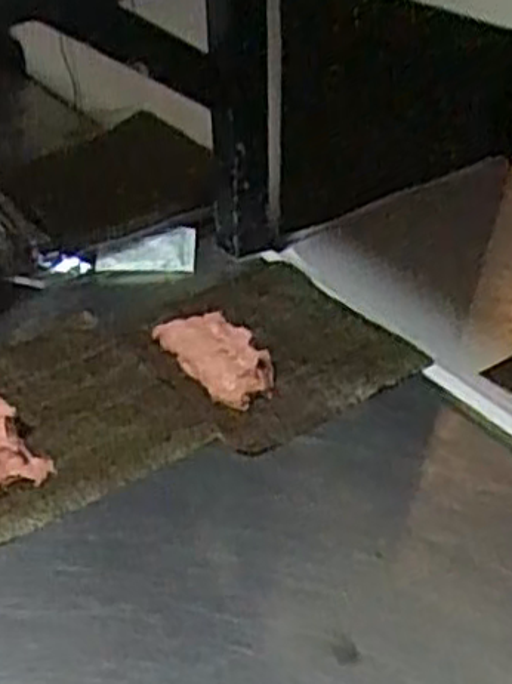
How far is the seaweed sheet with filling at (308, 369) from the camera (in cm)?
77.9
